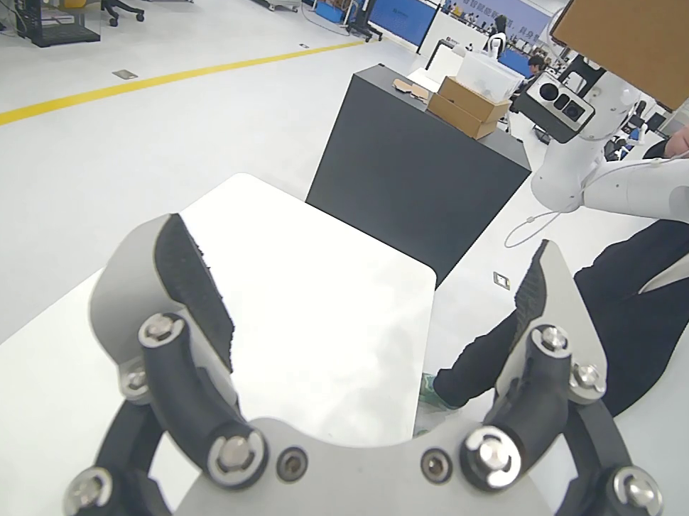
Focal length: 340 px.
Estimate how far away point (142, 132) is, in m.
1.879
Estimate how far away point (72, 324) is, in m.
0.473
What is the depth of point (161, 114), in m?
2.072
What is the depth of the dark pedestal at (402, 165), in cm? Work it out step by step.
Real span: about 70.9 cm
Endpoints: (335, 122), (490, 221)
Apparent span = sqrt((490 - 335)^2 + (221 - 122)^2) = 184 px
Depth = focal length * real span / apparent span = 340 * 70.9 / 184 = 131.0 cm
